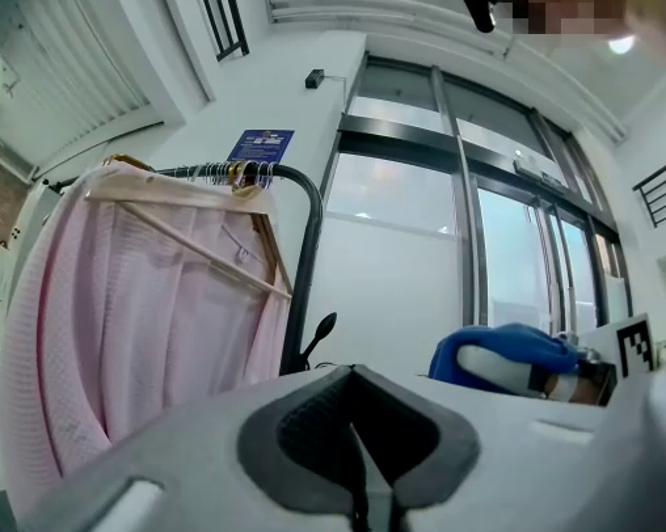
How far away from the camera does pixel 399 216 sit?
1.181 meters

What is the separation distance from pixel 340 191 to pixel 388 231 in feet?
1.374

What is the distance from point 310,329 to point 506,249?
1.376m

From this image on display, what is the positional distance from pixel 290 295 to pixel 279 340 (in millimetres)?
105

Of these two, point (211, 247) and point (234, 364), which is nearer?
point (211, 247)

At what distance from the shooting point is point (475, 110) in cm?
160.1

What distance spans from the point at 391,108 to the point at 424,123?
0.351 meters

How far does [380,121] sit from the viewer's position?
1298 mm

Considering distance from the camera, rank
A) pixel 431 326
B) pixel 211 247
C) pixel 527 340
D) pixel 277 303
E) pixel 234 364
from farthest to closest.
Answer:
pixel 431 326 → pixel 277 303 → pixel 234 364 → pixel 211 247 → pixel 527 340

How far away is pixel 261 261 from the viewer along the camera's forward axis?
0.372m

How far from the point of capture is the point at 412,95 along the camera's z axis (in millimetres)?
1673

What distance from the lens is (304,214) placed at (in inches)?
34.47

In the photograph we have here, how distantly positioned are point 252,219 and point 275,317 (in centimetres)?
21.0

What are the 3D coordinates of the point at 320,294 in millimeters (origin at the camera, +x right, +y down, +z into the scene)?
(-66, 148, 1031)

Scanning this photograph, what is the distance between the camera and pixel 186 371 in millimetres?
201

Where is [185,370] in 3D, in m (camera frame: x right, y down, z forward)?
(-0.184, 0.125, 0.199)

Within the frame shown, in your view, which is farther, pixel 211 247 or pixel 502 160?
pixel 502 160

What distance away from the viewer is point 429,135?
1252 mm

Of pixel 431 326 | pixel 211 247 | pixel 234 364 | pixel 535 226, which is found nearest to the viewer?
pixel 211 247

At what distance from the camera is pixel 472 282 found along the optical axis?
0.922 m

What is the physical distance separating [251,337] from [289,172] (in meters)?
0.326

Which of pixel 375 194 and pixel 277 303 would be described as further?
pixel 375 194

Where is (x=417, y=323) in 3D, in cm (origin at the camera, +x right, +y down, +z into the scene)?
(44.3, 30.2, 95.9)
